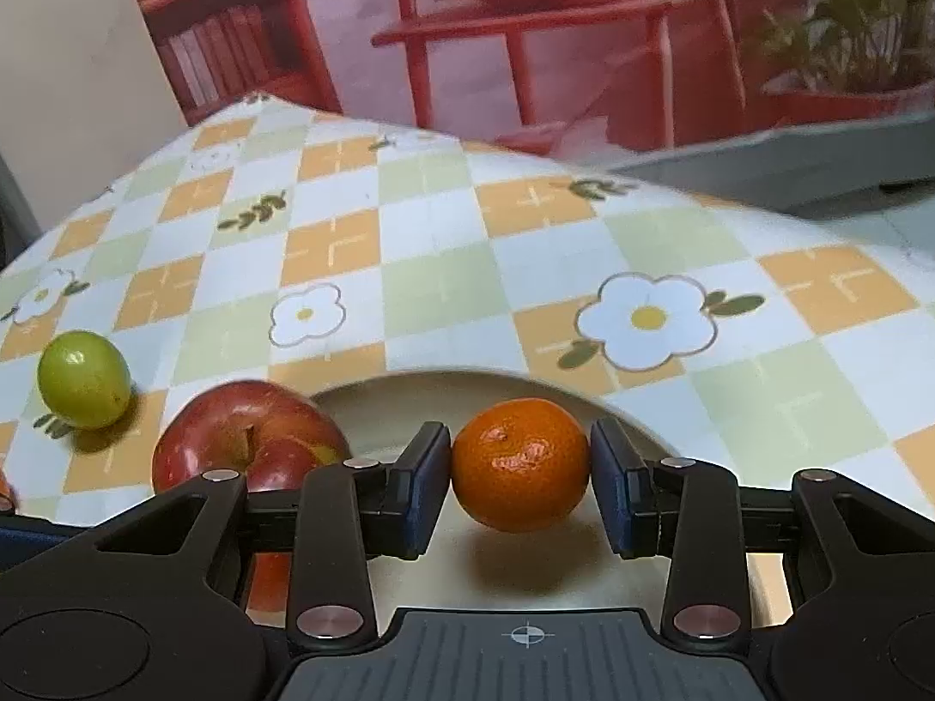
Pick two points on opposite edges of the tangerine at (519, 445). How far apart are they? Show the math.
Real span ≈ 3.1 cm
Edge pixels: (519, 398), (519, 532)
Span in the image = 532 - 398 = 134 px
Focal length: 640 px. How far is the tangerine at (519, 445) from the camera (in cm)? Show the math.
Distance from the camera = focal length × real span / span in the image = 640 × 3.1 / 134 = 14.8 cm
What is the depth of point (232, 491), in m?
0.085
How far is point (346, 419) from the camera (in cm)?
21.1
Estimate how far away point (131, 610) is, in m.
0.050
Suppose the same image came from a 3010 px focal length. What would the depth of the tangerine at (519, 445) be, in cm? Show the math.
Distance from the camera = focal length × real span / span in the image = 3010 × 3.1 / 134 = 69.6 cm
